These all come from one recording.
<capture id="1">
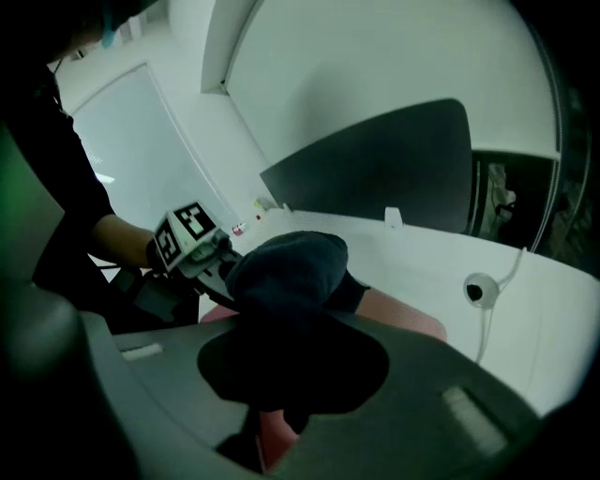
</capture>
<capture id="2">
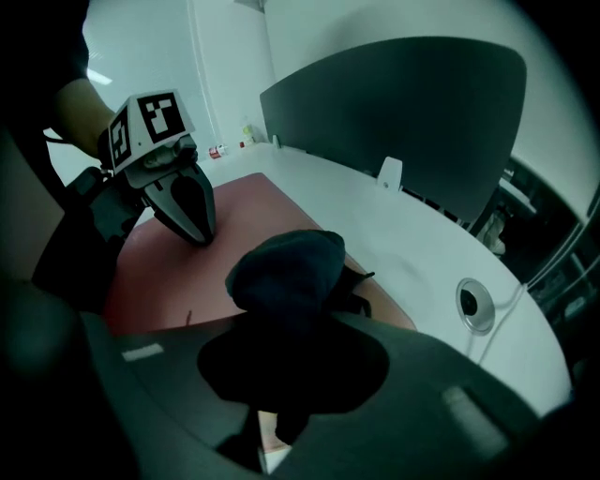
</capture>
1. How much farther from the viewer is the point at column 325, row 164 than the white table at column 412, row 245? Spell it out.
one hundred ninety-four millimetres
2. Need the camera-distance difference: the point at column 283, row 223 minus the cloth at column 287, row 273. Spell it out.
one hundred eight millimetres
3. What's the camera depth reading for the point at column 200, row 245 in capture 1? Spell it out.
one hundred sixty-nine millimetres
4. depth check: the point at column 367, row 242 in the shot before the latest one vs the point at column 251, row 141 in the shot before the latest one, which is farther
the point at column 251, row 141 in the shot before the latest one
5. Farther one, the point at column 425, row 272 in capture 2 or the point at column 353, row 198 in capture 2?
the point at column 353, row 198 in capture 2
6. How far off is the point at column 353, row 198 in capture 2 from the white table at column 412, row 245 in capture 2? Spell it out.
one hundred sixteen millimetres
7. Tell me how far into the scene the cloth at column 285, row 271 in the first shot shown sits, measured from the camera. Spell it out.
eighty-five millimetres
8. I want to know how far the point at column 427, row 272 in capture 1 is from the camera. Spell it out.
one hundred eighty-nine millimetres
